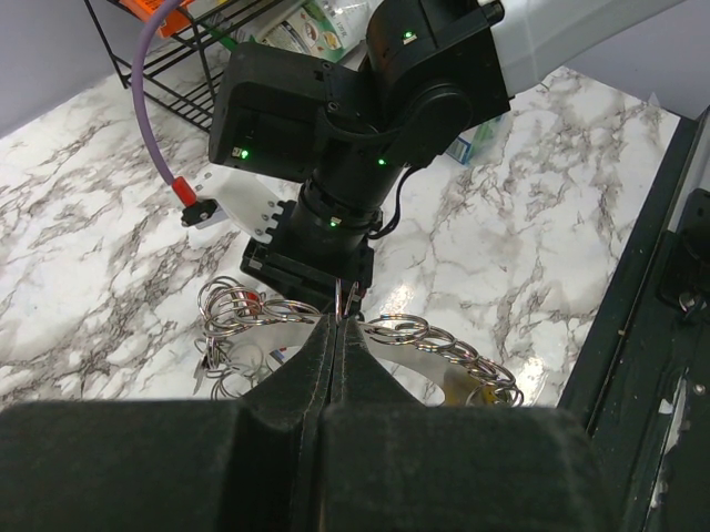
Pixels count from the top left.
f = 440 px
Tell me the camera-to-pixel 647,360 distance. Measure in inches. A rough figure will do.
About 18 in.
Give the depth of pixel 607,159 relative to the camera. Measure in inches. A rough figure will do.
About 23 in.
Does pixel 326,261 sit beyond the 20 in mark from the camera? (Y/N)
N.
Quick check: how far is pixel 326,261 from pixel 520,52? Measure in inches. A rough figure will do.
About 7 in.
